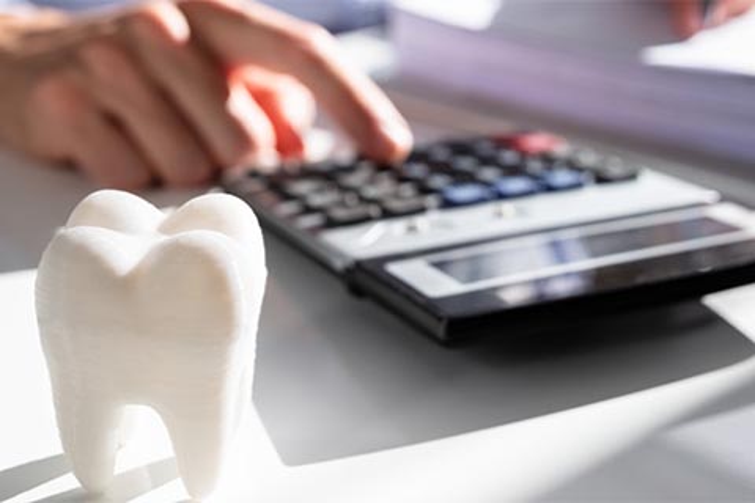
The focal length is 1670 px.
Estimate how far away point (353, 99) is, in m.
0.588
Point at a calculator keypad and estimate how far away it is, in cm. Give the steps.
Position in the image: (428, 179)
Endpoints: (236, 192), (636, 167)
Size in pixels = sqrt((636 - 236)**2 + (192 - 167)**2) = 401 px
Physical size ~ 13.1 cm
Distance = focal length * physical size / size in pixels = 1670 * 13.1 / 401 = 54.6 cm
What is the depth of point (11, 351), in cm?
45.3
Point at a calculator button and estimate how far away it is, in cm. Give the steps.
Position in the image: (351, 214)
Endpoints: (326, 217), (379, 212)
Size in pixels = sqrt((379 - 326)**2 + (217 - 212)**2) = 53 px
Physical size ~ 1.6 cm
Distance = focal length * physical size / size in pixels = 1670 * 1.6 / 53 = 50.4 cm
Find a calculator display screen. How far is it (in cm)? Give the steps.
Position in the image: (574, 249)
Endpoints: (430, 264), (738, 230)
Size in pixels = sqrt((738 - 430)**2 + (264 - 230)**2) = 310 px
Physical size ~ 8.9 cm
Distance = focal length * physical size / size in pixels = 1670 * 8.9 / 310 = 47.9 cm
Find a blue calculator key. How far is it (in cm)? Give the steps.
Position in the image: (466, 194)
Endpoints: (442, 195), (493, 194)
Size in pixels = sqrt((493 - 442)**2 + (195 - 194)**2) = 51 px
Physical size ~ 1.6 cm
Distance = focal length * physical size / size in pixels = 1670 * 1.6 / 51 = 52.4 cm
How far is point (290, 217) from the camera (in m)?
0.518
